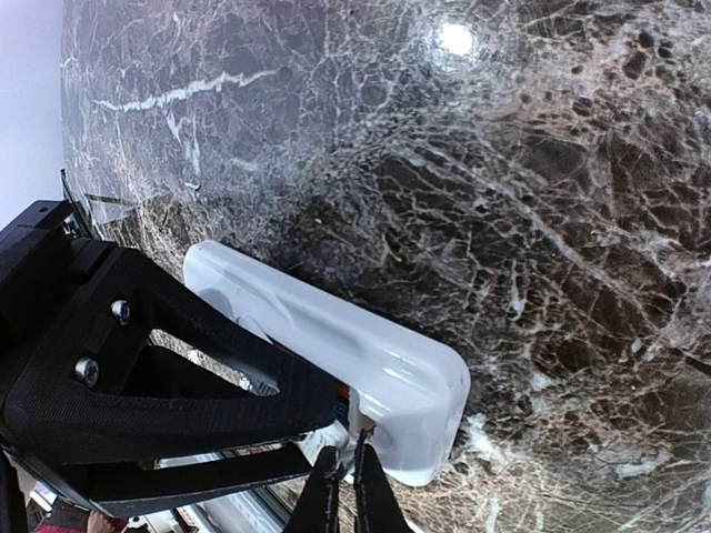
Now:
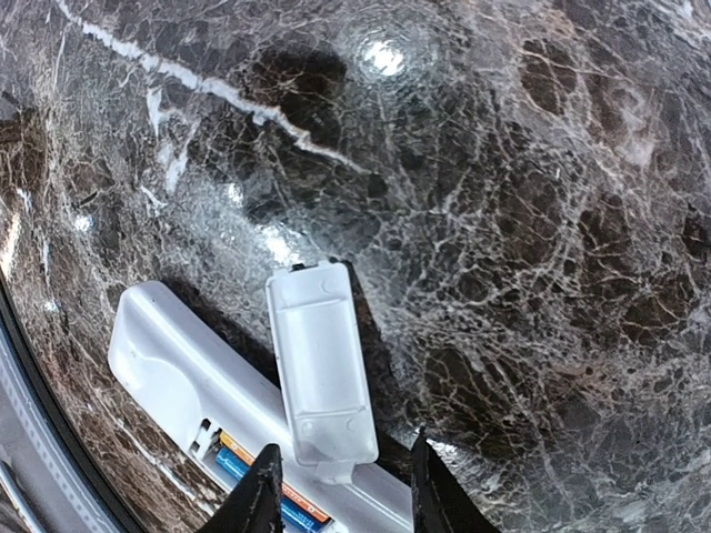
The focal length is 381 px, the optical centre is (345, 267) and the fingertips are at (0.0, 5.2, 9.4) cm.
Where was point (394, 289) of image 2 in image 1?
[327, 137]
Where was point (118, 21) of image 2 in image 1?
[138, 90]
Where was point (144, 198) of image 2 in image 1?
[189, 189]
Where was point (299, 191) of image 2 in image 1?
[252, 114]
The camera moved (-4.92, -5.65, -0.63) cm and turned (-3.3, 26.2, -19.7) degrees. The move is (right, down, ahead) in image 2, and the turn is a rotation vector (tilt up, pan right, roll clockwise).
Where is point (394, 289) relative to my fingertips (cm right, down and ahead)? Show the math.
Match in image 1: (327, 137)
Lens distortion: small
Corrected for the turn = (327, 137) rotated by (3.3, -26.2, 19.7) degrees = (195, 66)
Disparity in y = 66 - 289 = -223 px
Pixels from centre = 66 - 267 = -201 px
Depth = (focal length × move down - pixels from centre × move ahead) / disparity = (381 × (-5.65) - (-201) × (-0.63)) / (-223) = (-2152.65 - 126.63) / (-223) = -2279.28 / (-223) = 10.2 cm
Right of the camera = (x - centre x) × depth / focal length = (394 - 345) × 10.2 / 381 = 1.3 cm
Down from the camera = (y - centre y) × depth / focal length = (289 - 267) × 10.2 / 381 = 0.6 cm
From the fingertips = (right, down, depth) - fingertips = (1.3, 0.6, 10.2) - (0.0, 5.2, 9.4) = (1.3, -4.6, 0.8) cm
Between the fingers? no
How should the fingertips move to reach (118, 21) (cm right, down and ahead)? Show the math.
Match in image 1: (138, 90)
Lens distortion: too large to triangulate
Estimated depth ≈ 12.6 cm
Right of the camera ≈ -10.3 cm
Down from the camera ≈ -11.1 cm
From the fingertips = (right, down, depth) - fingertips = (-10.3, -11.1, 12.6) - (0.0, 5.2, 9.4) = (-10.3, -16.3, 3.2) cm
Between the fingers? no
